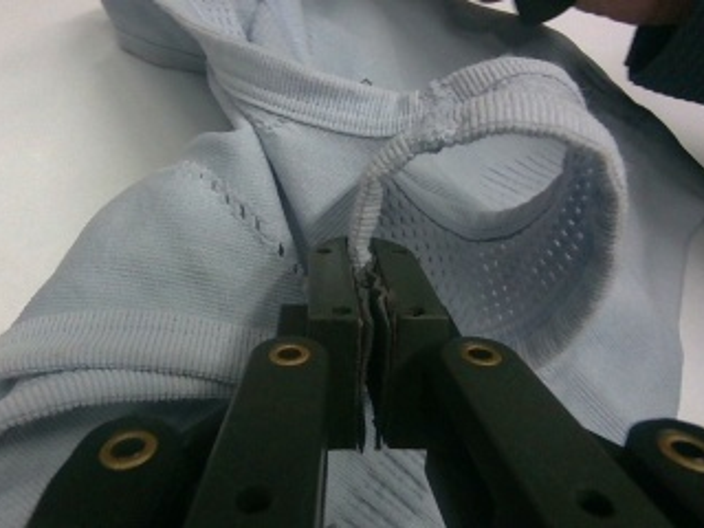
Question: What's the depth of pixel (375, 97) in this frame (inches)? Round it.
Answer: Around 6 inches

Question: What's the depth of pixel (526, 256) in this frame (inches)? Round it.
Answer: Around 5 inches

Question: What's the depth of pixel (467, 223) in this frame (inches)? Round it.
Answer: Around 6 inches

